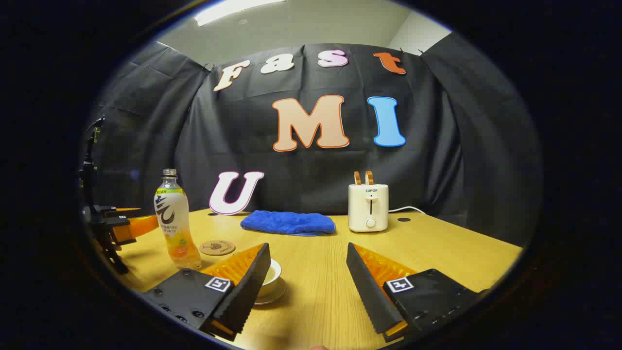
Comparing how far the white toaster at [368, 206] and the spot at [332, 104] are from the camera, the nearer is the white toaster at [368, 206].
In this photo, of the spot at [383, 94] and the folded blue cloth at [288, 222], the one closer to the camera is the folded blue cloth at [288, 222].
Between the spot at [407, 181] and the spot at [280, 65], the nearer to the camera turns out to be the spot at [407, 181].
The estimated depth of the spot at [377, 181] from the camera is 68 cm.
